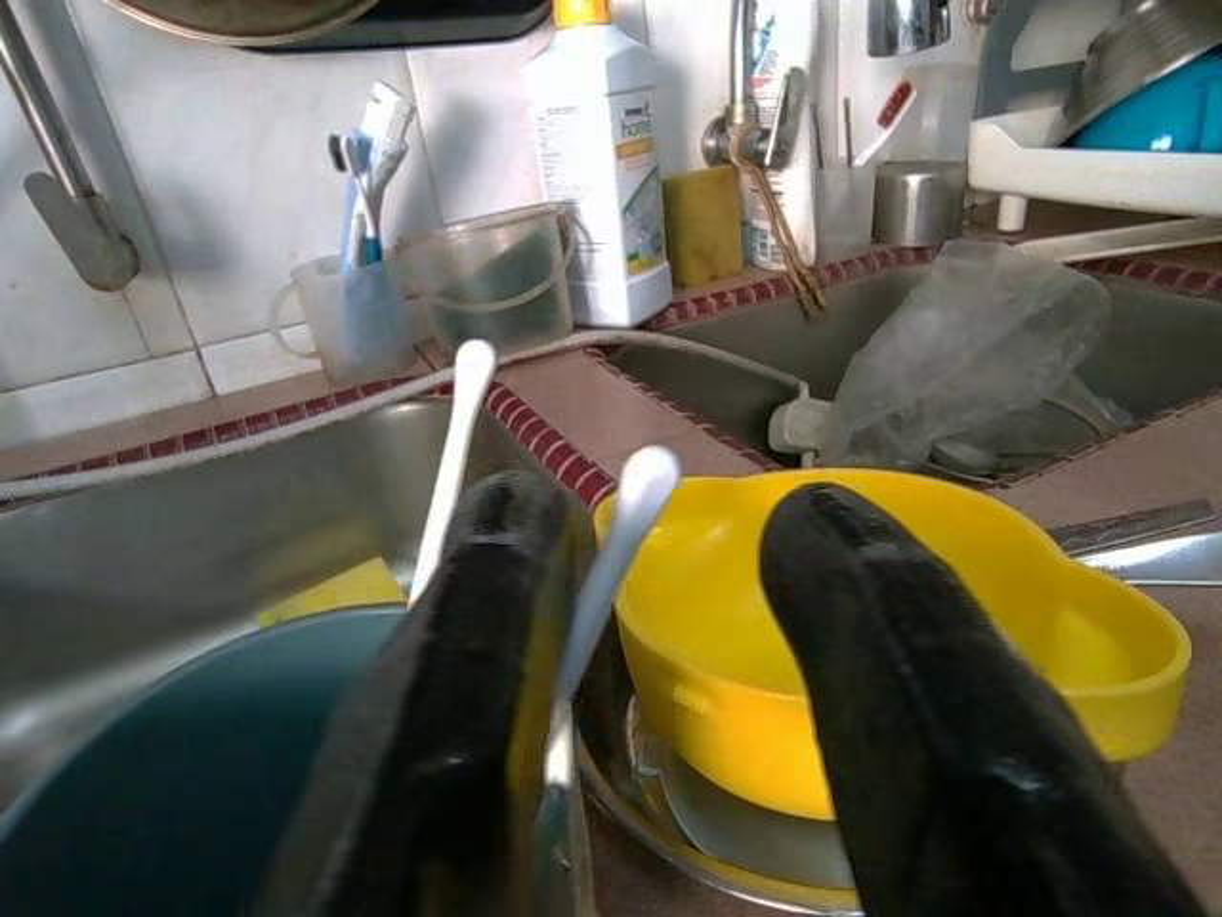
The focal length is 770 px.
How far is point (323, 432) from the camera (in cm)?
51.6
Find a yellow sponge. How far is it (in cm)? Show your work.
Location: (701, 199)
Edges: (699, 170), (708, 279)
Apparent span = √((708 - 699)² + (279 - 170)²) = 109 px
Actual span ≈ 9.0 cm
Depth = focal length · actual span / apparent span = 770 · 9.0 / 109 = 63.6 cm
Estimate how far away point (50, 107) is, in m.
0.44
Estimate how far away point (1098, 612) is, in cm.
17.4
